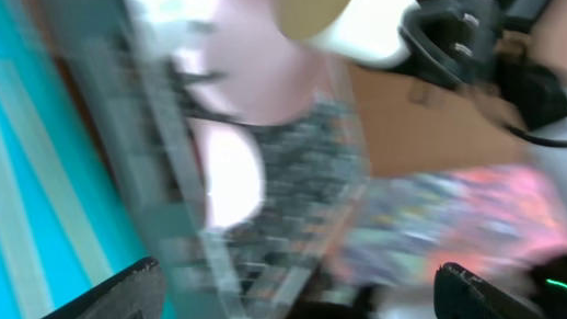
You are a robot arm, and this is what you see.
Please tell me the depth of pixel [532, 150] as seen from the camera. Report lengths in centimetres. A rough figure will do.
35

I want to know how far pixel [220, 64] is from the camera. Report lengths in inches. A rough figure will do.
17

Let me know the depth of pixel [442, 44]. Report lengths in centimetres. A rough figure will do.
28

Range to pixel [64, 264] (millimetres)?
311

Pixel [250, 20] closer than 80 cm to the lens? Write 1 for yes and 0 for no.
1

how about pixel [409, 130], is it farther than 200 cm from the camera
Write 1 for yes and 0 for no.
0

